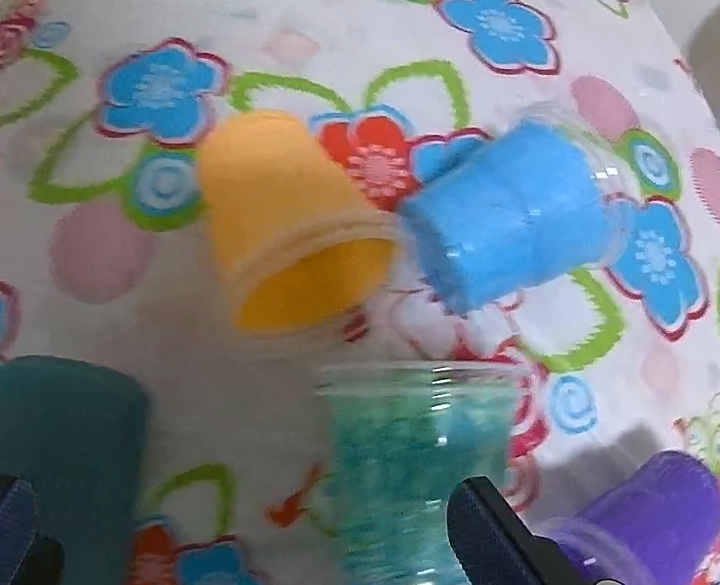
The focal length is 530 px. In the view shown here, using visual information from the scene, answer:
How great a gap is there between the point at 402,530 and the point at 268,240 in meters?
0.10

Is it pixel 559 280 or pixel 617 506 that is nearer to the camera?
pixel 617 506

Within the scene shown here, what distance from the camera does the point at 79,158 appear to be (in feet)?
0.79

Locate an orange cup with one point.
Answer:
[287, 221]

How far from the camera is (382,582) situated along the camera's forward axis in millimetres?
148

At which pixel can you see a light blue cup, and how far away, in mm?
(513, 207), 191 mm

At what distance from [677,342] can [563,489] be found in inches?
4.24

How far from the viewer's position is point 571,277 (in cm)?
25.1

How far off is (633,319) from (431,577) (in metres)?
0.17

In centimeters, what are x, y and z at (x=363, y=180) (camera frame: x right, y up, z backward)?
(0.3, 5.4, -25.3)

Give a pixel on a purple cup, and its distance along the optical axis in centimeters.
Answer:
(656,523), 15.5 centimeters

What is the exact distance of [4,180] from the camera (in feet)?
0.76

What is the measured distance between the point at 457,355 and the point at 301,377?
0.229 feet

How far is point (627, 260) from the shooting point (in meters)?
0.26

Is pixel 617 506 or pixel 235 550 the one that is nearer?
pixel 617 506

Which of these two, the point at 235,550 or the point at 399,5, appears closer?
the point at 235,550

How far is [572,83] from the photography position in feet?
0.99

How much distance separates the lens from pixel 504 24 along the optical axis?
1.030 feet

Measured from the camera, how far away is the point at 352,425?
161 millimetres

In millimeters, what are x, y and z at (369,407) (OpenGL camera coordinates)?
(3, -35, -157)
